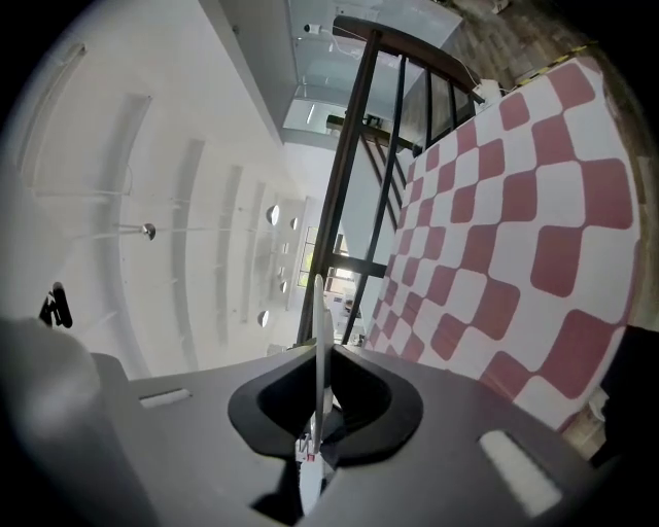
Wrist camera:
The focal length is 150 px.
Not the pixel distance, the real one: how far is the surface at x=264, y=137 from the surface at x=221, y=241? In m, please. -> 2.679 m
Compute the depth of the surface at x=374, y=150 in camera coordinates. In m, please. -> 1.888 m
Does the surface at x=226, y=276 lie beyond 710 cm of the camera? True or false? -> false
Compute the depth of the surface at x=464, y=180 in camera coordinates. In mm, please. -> 253 mm
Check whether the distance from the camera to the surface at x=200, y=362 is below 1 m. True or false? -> false
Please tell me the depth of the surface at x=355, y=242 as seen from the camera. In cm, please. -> 202.8 cm
